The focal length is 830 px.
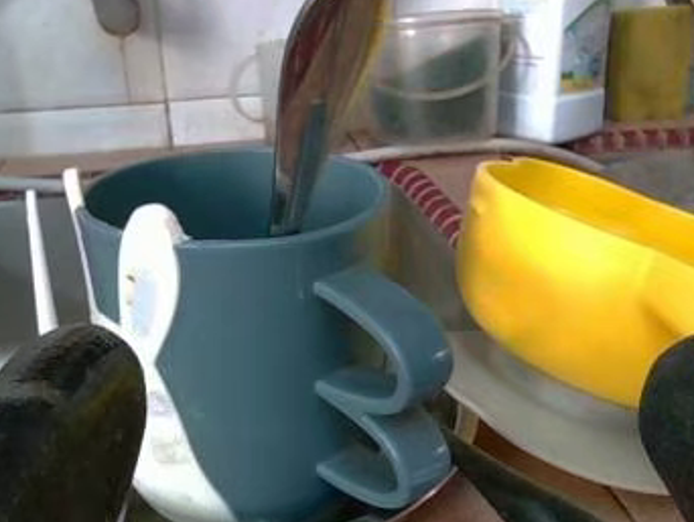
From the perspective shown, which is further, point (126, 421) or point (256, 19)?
point (256, 19)

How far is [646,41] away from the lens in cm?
68.8

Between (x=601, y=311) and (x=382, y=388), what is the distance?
0.063 metres

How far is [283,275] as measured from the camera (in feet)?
0.596

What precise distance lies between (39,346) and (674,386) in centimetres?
7.4

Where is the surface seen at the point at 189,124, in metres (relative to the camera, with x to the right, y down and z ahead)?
(-0.130, -0.111, 0.677)

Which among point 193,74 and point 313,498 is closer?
point 313,498

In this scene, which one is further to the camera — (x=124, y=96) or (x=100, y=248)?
(x=124, y=96)

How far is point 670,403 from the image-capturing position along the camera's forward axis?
0.097 meters

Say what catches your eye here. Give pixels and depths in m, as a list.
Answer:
- blue mug (256, 346): 0.187 m
- spoon (317, 78): 0.154 m

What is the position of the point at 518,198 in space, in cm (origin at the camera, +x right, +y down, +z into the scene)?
(4.7, -1.7, 22.6)

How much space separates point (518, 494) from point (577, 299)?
2.22 inches

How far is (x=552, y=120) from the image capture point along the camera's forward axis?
2.046 feet

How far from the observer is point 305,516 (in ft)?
0.693

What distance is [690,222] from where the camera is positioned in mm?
289

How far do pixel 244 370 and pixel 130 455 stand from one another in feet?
0.308

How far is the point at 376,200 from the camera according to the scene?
20.8 centimetres

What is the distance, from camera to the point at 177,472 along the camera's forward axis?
0.208m
